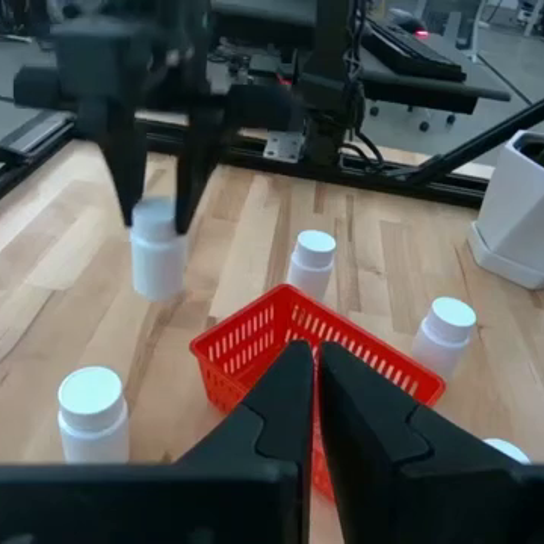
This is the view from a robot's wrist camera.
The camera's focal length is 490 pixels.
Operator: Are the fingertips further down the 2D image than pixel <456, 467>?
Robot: No.
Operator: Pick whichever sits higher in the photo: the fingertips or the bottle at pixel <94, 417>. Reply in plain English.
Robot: In the photo, the fingertips appear higher than the bottle at pixel <94, 417>.
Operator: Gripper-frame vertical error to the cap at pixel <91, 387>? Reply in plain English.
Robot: The up/down move of the end effector in its own frame that lines it up with the cap at pixel <91, 387> is 10.3 cm down.
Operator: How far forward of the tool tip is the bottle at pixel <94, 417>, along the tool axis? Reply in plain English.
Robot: Roughly 13.4 cm.
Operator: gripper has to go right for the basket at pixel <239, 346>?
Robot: No
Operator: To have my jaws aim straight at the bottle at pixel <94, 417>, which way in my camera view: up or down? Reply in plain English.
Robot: Down from the camera's view.
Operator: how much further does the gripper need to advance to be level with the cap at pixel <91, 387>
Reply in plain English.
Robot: Roughly 14.9 cm ahead of the tips.
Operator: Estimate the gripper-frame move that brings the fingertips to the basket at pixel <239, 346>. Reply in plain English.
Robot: You'd move 3.6 cm to the left, 12.8 cm down and 24.7 cm forward.
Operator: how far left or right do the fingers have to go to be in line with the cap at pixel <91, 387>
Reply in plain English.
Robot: It's 11.6 cm to the left.
